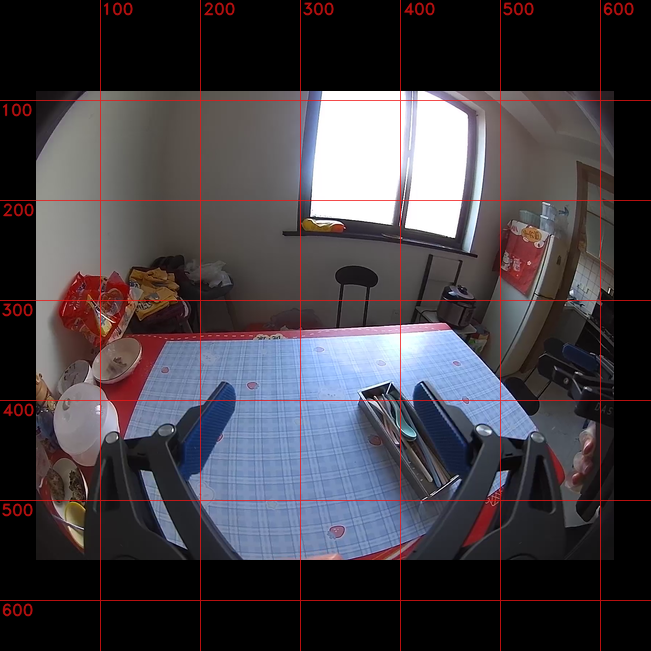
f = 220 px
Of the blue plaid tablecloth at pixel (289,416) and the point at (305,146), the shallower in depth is the blue plaid tablecloth at pixel (289,416).
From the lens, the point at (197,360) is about 55.1 centimetres away.
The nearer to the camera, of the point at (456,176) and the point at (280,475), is the point at (280,475).
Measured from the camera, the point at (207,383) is 48.6 centimetres away.
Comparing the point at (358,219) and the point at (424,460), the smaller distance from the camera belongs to the point at (424,460).
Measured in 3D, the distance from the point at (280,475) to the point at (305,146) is 147.8 centimetres.
